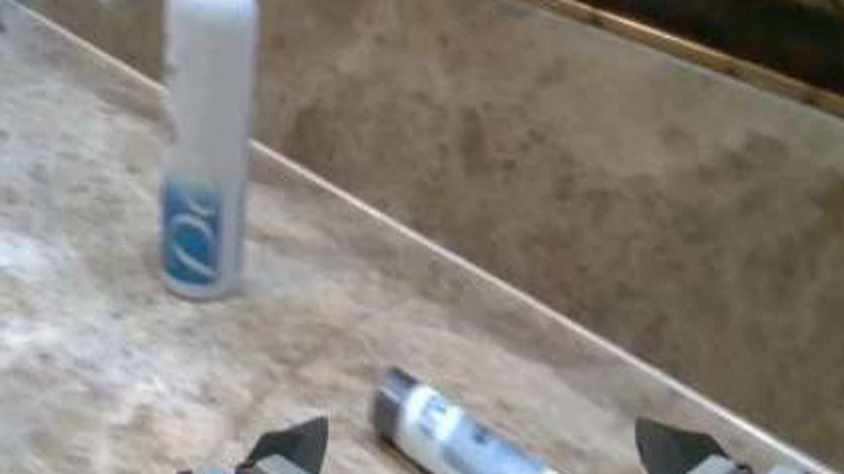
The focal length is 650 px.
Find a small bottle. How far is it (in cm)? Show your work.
Pixel: (206, 94)
Edge pixels: (167, 90), (253, 93)
Span in pixels = √((253 − 167)² + (93 − 90)²) = 86 px
True span ≈ 3.6 cm
Distance from the camera = focal length × true span / span in pixels = 650 × 3.6 / 86 = 27.2 cm
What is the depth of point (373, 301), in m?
0.345
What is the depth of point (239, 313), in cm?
31.0
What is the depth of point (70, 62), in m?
0.522
